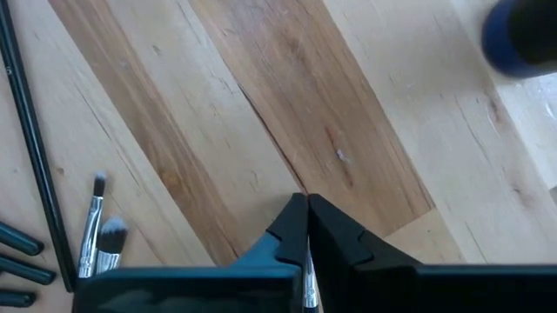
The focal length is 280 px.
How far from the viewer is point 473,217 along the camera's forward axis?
0.298ft

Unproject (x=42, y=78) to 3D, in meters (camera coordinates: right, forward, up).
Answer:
(-0.068, 0.079, 0.022)

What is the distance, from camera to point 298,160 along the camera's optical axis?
0.083 meters

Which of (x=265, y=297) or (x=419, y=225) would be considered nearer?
(x=265, y=297)

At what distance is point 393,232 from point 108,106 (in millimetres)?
95

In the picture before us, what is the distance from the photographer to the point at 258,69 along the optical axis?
0.278 feet

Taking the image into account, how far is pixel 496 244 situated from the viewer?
3.70 inches

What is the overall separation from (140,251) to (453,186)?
101 millimetres

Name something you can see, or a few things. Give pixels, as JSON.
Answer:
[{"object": "thin brush", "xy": [310, 283]}]

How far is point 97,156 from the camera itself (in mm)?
84

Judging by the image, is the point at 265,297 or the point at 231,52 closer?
the point at 265,297

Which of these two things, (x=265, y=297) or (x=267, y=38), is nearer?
(x=265, y=297)

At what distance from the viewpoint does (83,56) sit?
7.9cm

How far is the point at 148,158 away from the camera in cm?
8.5

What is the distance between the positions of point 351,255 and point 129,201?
0.067m

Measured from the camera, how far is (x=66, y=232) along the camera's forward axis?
0.085m

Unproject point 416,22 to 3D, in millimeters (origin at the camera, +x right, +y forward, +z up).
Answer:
(41, 88, 42)

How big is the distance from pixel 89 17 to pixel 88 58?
11mm
